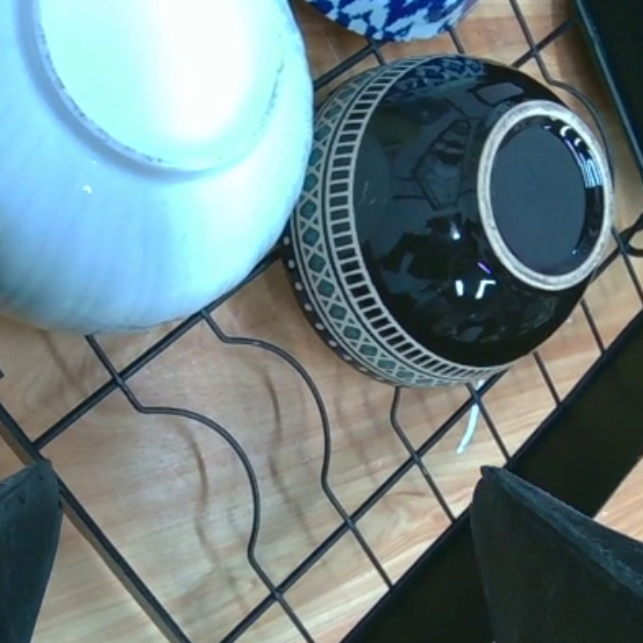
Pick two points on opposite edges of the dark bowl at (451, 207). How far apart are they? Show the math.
Physical size: about 10.3 cm
Edge pixels: (409, 388), (494, 61)
Size in the image = sqrt((494 - 409)^2 + (388 - 61)^2) = 338 px
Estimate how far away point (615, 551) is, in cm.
9.7
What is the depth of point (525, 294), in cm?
20.3
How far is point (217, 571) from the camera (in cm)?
25.3
